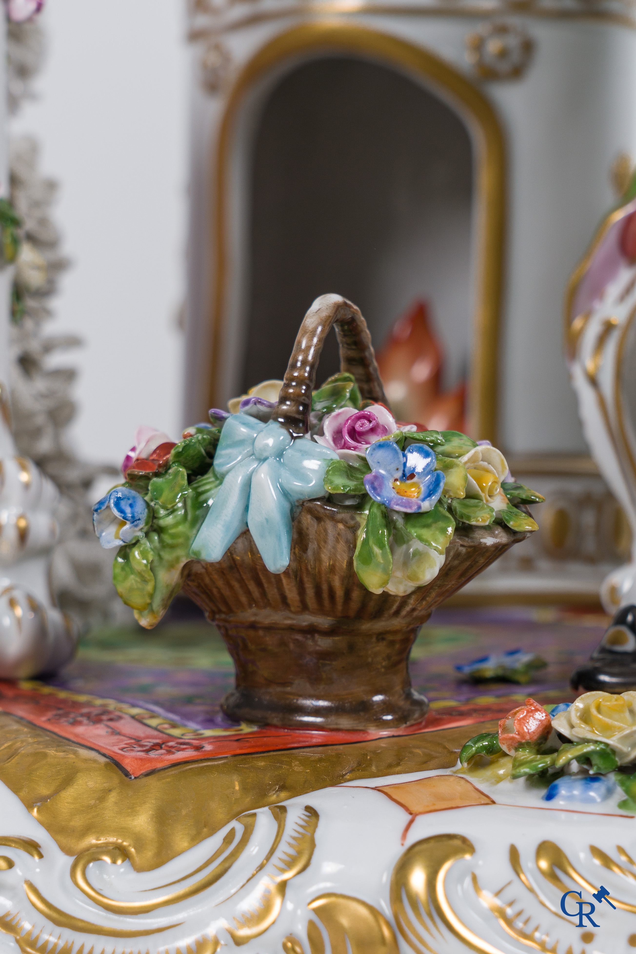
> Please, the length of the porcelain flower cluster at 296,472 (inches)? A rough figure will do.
2 in
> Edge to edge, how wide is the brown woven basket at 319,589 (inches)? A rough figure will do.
2 in
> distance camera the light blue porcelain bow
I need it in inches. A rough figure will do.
8 in
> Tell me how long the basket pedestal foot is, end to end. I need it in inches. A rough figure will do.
1 in
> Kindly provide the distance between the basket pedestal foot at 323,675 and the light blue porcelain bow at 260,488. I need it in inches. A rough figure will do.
1 in
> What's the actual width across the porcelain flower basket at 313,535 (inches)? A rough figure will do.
2 in
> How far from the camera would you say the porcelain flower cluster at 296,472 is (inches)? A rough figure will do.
8 in
